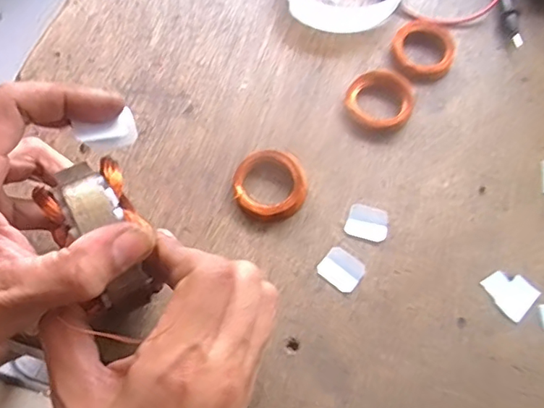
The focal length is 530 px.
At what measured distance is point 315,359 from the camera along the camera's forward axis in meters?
0.289

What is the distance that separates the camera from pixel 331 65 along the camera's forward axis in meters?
0.375

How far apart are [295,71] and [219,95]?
0.186 ft

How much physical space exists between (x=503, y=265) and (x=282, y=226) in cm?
13.5

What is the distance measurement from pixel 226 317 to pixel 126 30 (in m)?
0.248

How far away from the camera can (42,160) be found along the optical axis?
27.5 cm

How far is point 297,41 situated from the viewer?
38.4cm

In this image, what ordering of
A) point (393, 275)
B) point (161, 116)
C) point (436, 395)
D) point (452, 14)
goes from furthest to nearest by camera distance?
point (452, 14)
point (161, 116)
point (393, 275)
point (436, 395)

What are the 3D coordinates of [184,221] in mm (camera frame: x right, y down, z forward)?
(-54, 10, 321)

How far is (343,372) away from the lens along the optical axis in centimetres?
28.6

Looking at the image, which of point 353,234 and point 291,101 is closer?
point 353,234

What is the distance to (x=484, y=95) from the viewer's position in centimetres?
37.2

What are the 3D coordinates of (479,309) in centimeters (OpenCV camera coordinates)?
(12.1, 6.1, 30.5)

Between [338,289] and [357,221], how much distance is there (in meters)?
0.045

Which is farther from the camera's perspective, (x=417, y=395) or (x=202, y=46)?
(x=202, y=46)

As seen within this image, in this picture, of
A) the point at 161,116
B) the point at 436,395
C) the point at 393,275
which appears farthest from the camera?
the point at 161,116

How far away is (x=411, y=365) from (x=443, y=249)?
2.89 inches

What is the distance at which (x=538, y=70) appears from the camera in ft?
1.254

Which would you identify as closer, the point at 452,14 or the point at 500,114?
the point at 500,114

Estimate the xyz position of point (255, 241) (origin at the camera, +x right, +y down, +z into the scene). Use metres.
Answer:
(-0.010, 0.023, 0.317)

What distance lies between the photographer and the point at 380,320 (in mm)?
300

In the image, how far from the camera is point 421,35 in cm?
38.9

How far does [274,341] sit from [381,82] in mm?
189
